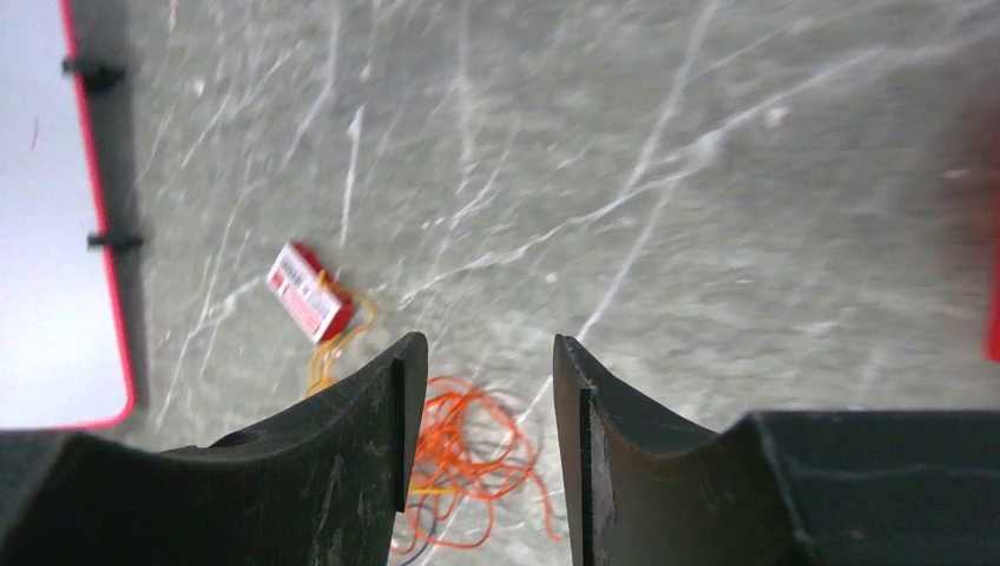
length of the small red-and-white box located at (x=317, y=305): 2.9 inches
